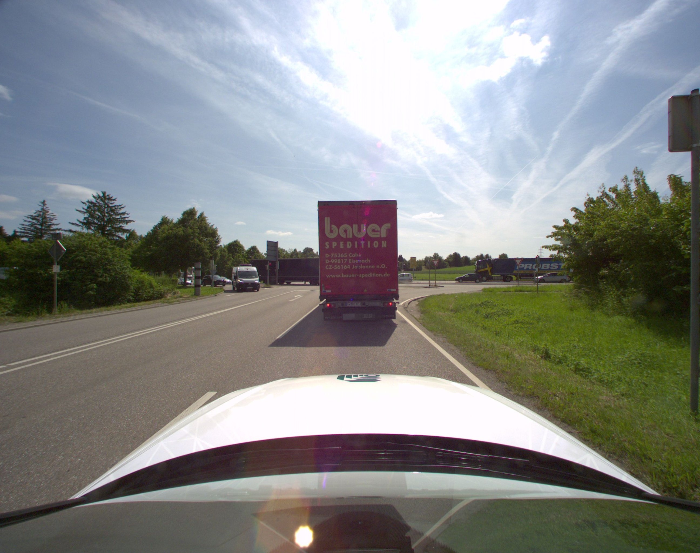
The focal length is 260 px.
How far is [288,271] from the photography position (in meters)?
40.0

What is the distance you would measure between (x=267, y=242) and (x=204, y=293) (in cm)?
1738

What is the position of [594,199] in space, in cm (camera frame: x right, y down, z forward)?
(1116, -348, 1222)

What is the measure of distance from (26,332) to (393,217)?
1112 centimetres

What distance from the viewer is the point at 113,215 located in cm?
5141

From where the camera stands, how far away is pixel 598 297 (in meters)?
10.3

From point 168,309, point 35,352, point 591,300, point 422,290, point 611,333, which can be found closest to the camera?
point 35,352

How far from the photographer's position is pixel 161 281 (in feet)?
70.9

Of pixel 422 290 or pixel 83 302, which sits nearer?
pixel 83 302

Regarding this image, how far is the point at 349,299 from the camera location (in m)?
10.7

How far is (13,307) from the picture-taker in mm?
12718

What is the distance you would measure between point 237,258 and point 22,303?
221ft

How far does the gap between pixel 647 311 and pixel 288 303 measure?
14.3 meters

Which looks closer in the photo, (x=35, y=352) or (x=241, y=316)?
(x=35, y=352)

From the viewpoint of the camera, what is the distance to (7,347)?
19.2ft

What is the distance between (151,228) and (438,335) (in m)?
40.7

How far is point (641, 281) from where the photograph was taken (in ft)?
26.5

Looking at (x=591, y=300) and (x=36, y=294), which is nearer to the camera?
(x=591, y=300)

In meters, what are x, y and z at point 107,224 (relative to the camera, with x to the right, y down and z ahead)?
(-46.61, -9.45, 49.35)

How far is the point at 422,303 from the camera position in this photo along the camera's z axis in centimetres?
1399

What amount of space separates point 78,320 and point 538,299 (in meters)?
21.7

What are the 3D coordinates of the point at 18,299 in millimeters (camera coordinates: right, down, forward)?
(-17002, 1212, 13226)

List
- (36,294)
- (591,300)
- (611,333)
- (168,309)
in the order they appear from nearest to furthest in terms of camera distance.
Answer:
(611,333) → (591,300) → (168,309) → (36,294)
